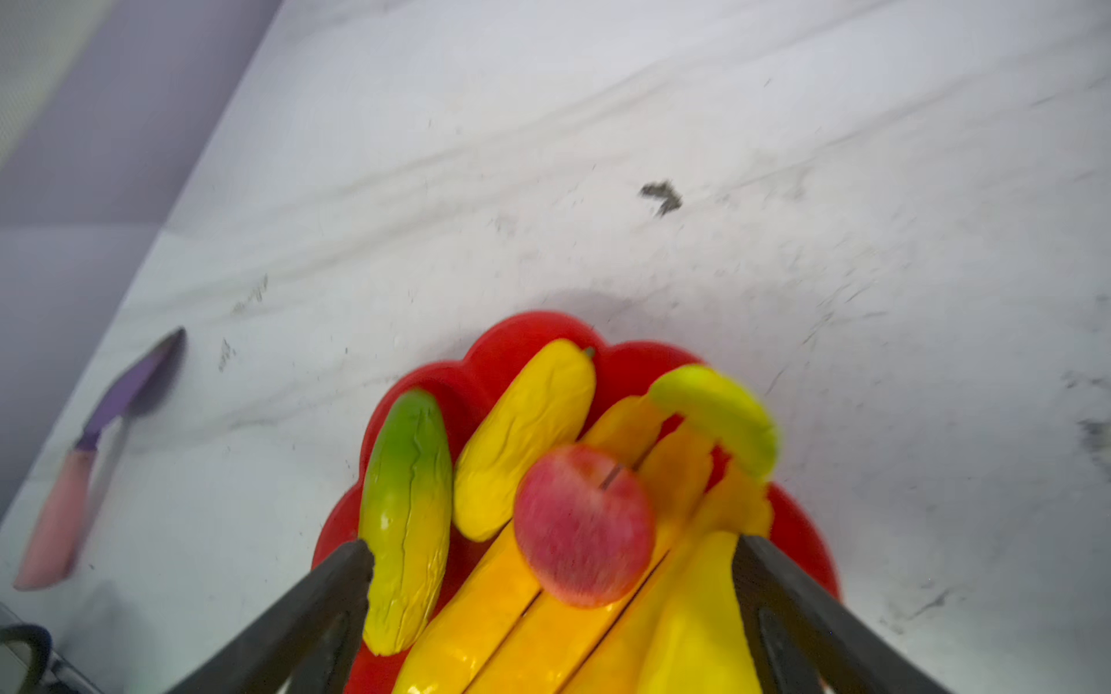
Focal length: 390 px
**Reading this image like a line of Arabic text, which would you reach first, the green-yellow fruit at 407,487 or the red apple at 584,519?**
the red apple

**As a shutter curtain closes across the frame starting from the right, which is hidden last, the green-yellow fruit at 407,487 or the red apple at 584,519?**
the green-yellow fruit

